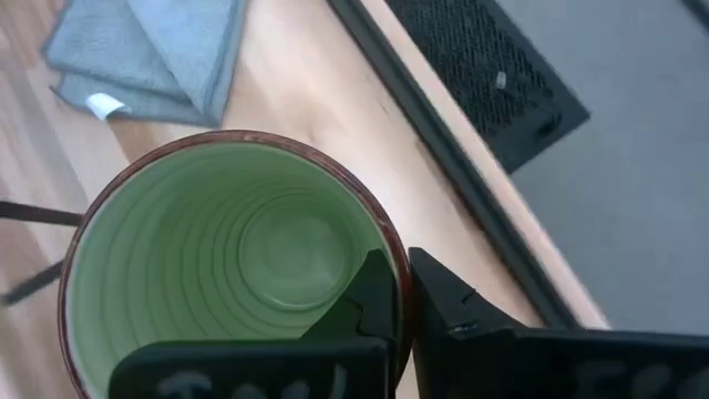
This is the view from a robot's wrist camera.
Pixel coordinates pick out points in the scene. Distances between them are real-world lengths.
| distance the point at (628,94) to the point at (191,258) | 156.5 cm |
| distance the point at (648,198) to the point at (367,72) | 130.6 cm |
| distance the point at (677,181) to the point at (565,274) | 129.8 cm |
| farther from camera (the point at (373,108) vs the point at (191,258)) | the point at (373,108) |
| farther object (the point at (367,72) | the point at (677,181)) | the point at (677,181) |
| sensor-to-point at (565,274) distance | 28.9 cm |
